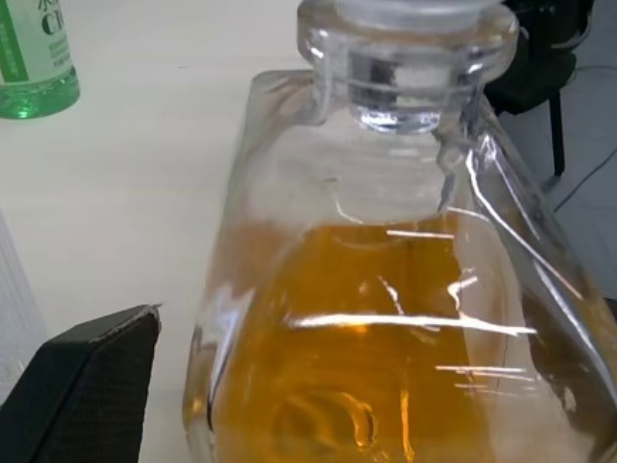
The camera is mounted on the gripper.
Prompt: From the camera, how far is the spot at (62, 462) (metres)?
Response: 0.062 metres

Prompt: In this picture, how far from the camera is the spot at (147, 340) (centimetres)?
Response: 9.6 centimetres

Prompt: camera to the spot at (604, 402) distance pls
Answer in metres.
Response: 0.067 metres

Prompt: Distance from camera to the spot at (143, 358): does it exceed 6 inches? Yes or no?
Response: No

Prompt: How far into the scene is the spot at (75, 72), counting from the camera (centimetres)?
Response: 38.2 centimetres

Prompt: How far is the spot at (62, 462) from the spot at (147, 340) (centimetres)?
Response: 3.5 centimetres

